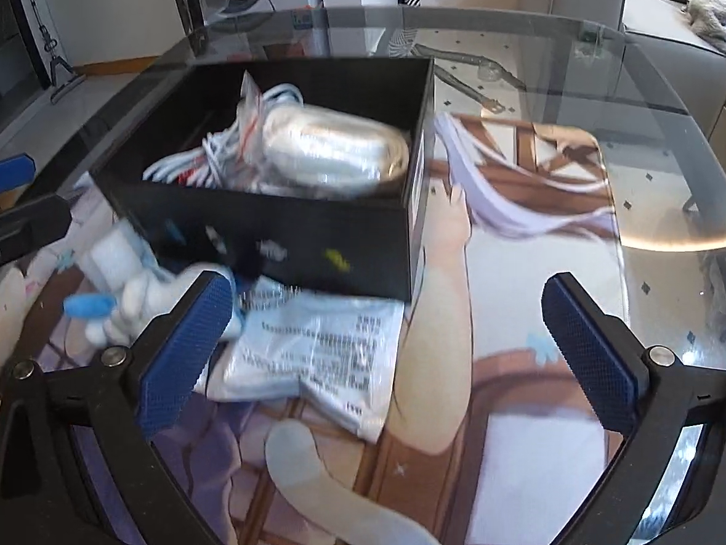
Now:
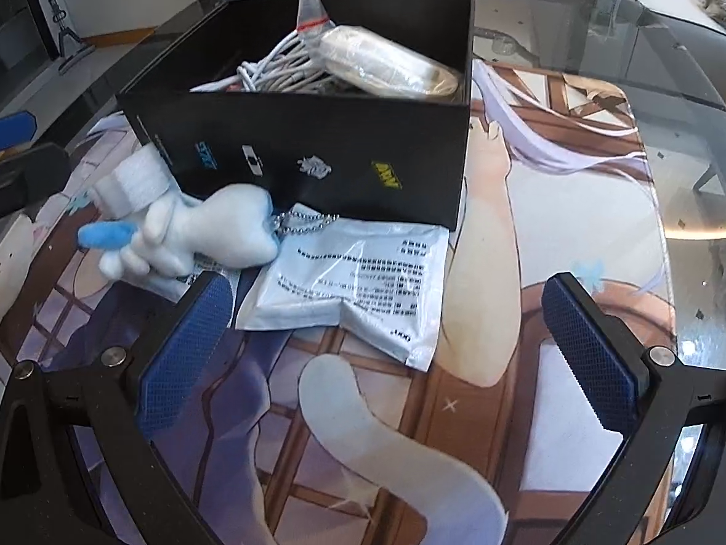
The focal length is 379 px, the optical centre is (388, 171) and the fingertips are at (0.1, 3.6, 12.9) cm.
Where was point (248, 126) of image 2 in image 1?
[207, 213]
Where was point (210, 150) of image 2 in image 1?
[178, 228]
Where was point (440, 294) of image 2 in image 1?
[392, 368]
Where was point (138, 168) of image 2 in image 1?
[113, 249]
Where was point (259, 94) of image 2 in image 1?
[214, 186]
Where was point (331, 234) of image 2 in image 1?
[293, 307]
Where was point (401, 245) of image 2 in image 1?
[357, 320]
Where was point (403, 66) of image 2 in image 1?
[352, 152]
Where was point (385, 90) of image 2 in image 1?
[332, 184]
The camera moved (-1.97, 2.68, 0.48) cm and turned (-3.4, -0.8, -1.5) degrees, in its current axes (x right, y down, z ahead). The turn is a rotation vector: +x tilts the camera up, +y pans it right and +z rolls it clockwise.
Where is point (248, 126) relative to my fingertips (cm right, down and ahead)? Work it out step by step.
In image 1: (207, 213)
Lens distortion: too large to triangulate
Estimated depth ≈ 15.4 cm
Right of the camera ≈ -6.0 cm
Down from the camera ≈ -2.0 cm
Offset = (right, down, depth) - fingertips = (-6.0, -2.0, 15.4) - (0.1, 3.6, 12.9) = (-6.1, -5.6, 2.5) cm
Would the fingertips close on that exact spot? no
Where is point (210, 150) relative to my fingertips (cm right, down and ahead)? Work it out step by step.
In image 1: (178, 228)
Lens distortion: too large to triangulate
Estimated depth ≈ 17.2 cm
Right of the camera ≈ -8.8 cm
Down from the camera ≈ -1.0 cm
Offset = (right, down, depth) - fingertips = (-8.8, -1.0, 17.2) - (0.1, 3.6, 12.9) = (-8.9, -4.6, 4.3) cm
Would the fingertips close on that exact spot? no
